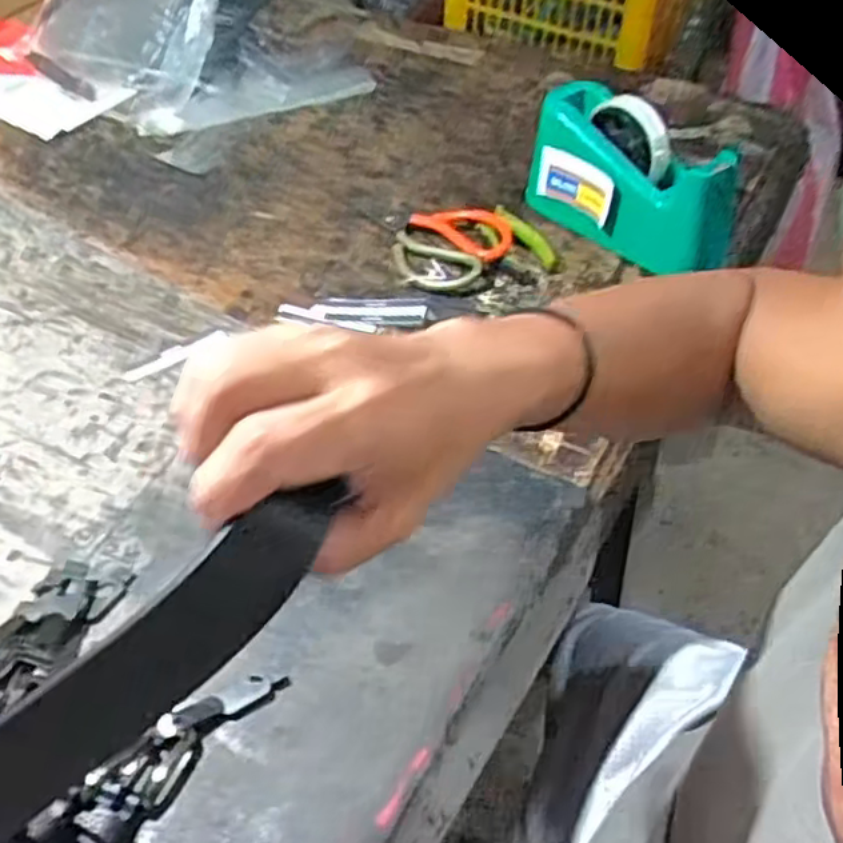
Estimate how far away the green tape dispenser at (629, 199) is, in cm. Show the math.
Endpoints: (536, 128), (733, 236)
Actual size ≈ 20.0 cm
Size in the image = √((733 - 536)² + (236 - 128)²) = 225 px
Focal length ≈ 870 px
Depth = focal length · actual size / size in the image = 870 · 20.0 / 225 = 77.3 cm
